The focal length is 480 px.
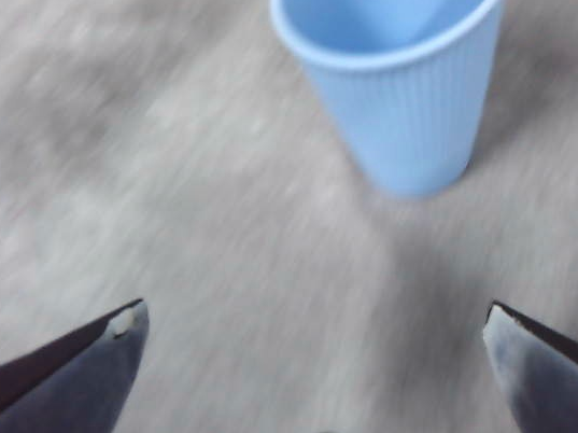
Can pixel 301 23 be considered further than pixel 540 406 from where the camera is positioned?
Yes

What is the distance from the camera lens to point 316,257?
244mm

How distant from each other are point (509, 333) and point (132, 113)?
0.293 meters

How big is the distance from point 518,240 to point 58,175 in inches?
11.25

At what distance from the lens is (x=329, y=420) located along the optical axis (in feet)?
0.675

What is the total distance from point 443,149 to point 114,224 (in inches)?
7.80

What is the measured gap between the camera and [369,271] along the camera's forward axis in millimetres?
231

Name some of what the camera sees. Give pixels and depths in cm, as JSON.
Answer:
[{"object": "cup", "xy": [397, 81], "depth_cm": 15.4}]

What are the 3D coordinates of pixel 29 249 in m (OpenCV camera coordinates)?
(-0.159, 0.020, 0.311)

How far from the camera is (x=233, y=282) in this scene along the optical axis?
0.253 metres

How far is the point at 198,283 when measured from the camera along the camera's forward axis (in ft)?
0.851

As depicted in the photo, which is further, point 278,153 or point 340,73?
point 278,153

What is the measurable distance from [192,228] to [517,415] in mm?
202

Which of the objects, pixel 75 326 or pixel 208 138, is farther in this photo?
pixel 208 138

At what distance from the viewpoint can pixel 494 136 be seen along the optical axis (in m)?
0.242

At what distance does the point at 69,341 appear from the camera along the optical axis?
0.341 feet

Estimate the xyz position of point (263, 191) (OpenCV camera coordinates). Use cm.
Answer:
(-1.4, -1.4, 27.4)

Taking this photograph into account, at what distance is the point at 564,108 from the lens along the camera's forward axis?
0.236 meters
